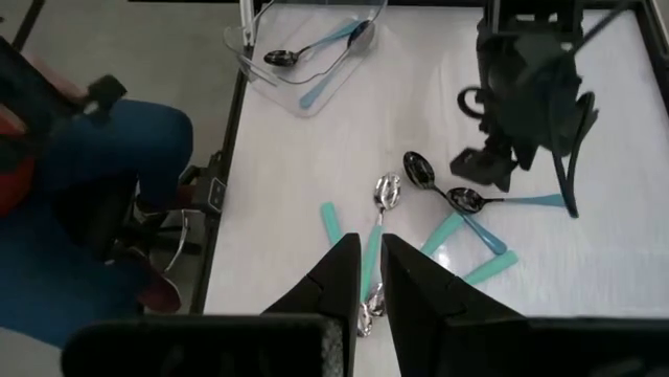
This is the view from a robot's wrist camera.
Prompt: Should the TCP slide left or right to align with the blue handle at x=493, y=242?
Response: Right

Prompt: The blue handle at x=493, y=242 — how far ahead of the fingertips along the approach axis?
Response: Roughly 0.343 m

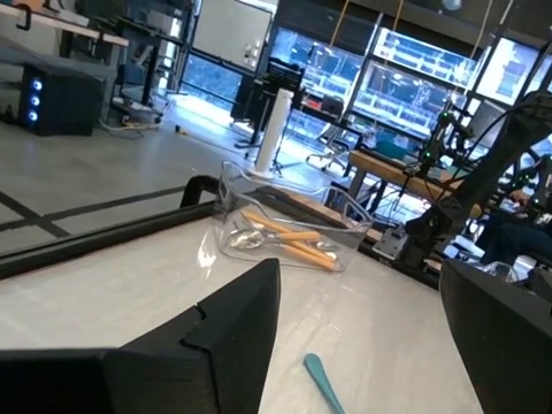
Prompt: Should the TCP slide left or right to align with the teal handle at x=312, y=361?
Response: Left

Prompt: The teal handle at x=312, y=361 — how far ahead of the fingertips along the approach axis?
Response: Roughly 0.242 m

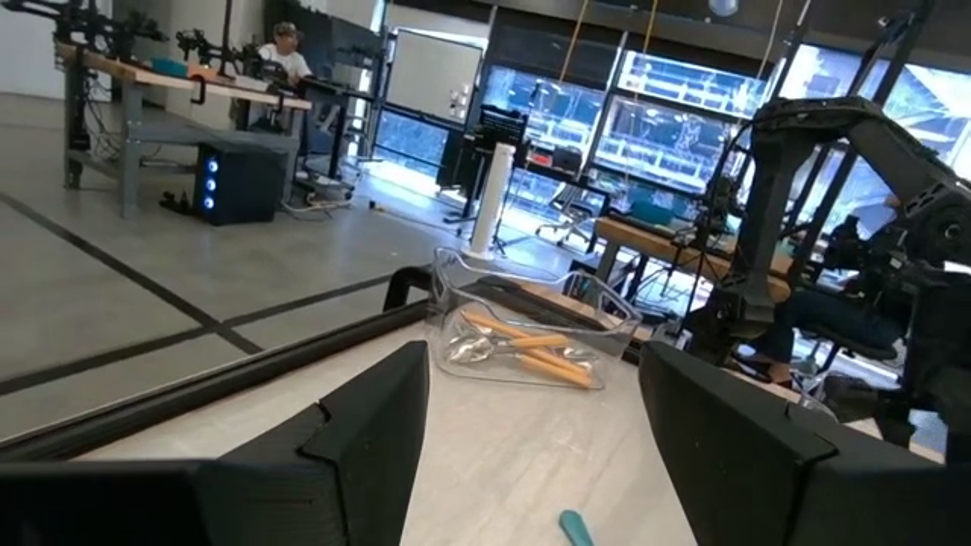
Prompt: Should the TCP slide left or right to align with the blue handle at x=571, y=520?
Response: Right

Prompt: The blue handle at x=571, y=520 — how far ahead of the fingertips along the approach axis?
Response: Roughly 0.213 m

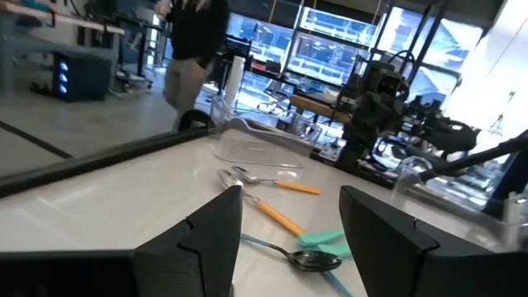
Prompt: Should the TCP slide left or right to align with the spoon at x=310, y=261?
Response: Right

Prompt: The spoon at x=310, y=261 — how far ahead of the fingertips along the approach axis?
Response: Roughly 0.165 m

